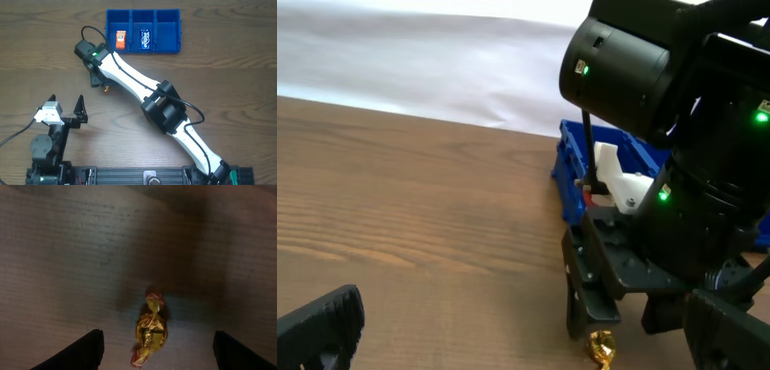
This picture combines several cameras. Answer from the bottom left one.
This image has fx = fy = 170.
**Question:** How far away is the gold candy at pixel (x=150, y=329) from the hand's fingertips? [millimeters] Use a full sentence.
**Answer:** The Euclidean distance from the gripper fingertips to the gold candy at pixel (x=150, y=329) is 9 mm.

